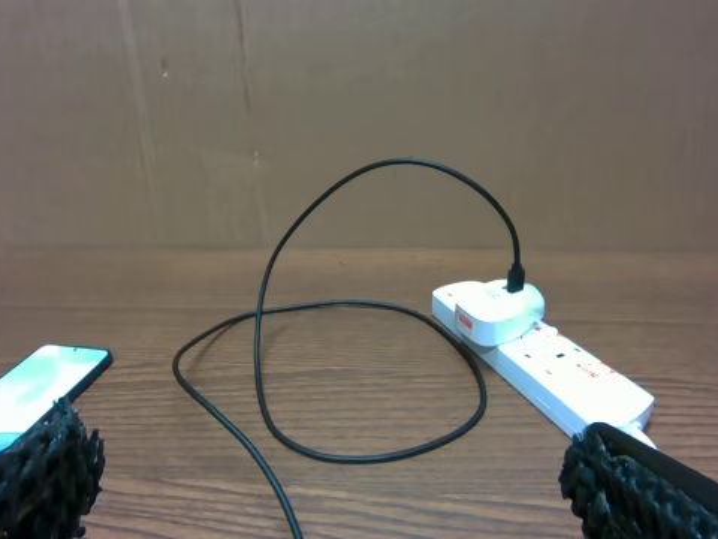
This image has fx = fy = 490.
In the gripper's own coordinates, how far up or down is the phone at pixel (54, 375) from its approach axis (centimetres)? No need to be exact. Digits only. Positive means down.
18
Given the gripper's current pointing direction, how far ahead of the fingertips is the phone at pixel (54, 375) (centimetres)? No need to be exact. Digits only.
25
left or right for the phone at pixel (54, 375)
left
